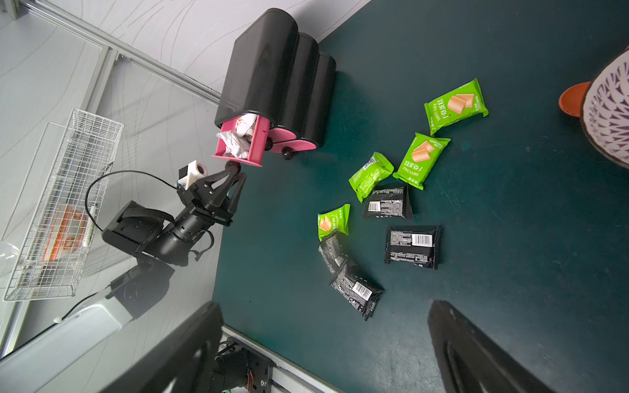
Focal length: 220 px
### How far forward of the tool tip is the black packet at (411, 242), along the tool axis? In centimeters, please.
roughly 19.1 cm

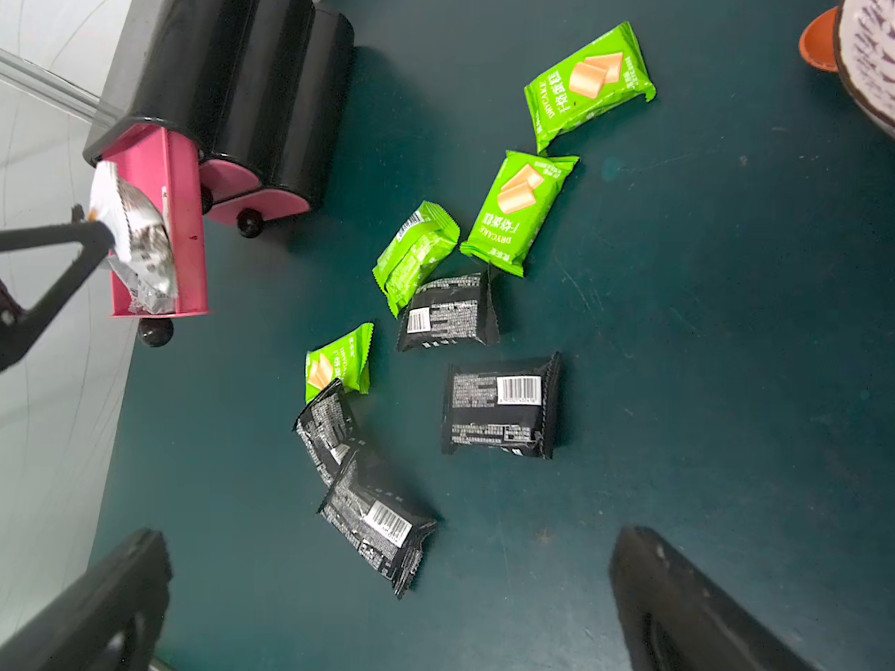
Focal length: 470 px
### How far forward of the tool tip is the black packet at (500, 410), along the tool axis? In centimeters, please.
roughly 16.0 cm

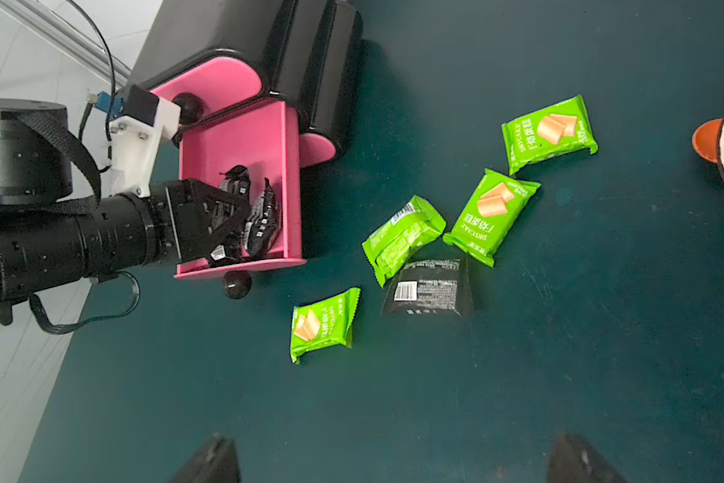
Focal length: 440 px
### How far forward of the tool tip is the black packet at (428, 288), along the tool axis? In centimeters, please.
roughly 24.5 cm

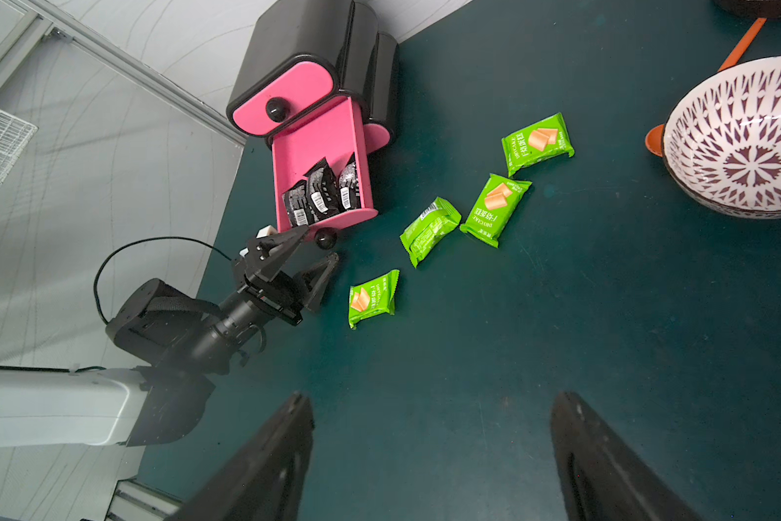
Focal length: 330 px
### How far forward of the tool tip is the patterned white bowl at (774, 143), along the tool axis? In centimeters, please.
roughly 19.5 cm

